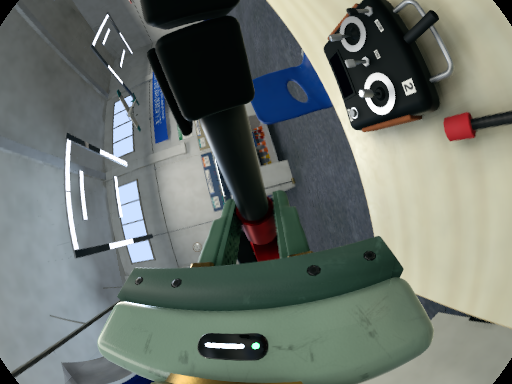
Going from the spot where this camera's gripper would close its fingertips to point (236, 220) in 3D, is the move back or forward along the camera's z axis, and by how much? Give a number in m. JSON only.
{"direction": "back", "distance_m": 0.021}

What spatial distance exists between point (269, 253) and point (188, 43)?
151mm

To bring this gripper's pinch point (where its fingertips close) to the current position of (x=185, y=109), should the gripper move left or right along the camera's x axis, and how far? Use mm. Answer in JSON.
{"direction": "left", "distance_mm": 25}

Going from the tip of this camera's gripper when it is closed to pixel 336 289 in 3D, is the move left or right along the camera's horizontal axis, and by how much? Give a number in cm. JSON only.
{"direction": "right", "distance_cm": 2.3}

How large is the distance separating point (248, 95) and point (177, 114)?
28 mm

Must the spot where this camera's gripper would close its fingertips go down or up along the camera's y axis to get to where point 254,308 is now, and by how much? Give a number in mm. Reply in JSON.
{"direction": "down", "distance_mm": 24}

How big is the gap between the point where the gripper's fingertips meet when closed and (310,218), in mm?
2831

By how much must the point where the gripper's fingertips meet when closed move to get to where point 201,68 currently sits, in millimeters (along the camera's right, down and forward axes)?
(-18, -49, -106)

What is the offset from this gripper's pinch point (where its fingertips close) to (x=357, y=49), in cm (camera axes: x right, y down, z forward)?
(13.6, -20.3, 1.6)

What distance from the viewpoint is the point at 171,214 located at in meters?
5.498

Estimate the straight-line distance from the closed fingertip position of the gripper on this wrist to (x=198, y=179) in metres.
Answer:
5.845

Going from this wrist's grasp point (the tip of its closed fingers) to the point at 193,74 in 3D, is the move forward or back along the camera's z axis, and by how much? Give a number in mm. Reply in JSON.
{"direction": "back", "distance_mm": 105}

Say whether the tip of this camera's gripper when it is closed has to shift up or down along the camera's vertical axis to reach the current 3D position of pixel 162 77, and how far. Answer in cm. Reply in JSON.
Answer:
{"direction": "up", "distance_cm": 5.1}

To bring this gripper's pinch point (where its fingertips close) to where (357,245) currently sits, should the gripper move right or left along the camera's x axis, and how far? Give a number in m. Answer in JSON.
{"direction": "right", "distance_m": 0.037}

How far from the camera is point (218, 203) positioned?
5629mm

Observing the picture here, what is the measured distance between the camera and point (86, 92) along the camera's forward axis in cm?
418.0

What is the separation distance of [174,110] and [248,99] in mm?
29

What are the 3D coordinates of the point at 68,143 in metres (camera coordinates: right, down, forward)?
(-3.586, -0.927, 2.109)

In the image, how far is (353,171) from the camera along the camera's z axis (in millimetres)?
1436

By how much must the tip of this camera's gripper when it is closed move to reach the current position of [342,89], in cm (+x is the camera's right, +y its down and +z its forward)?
(13.7, -17.4, 8.7)
